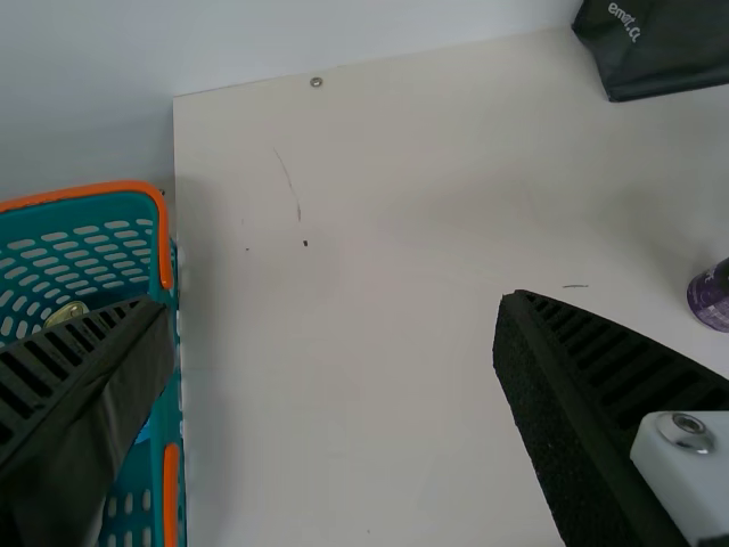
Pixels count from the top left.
By my estimate, the can at column 712, row 299 is 36.7 cm from the camera.
Relative to the camera, the basket at column 166, row 256 sits at a depth of 36.9 cm.
Along the optical axis, point column 206, row 147 is offset behind point column 259, row 503 by 13.6 cm.
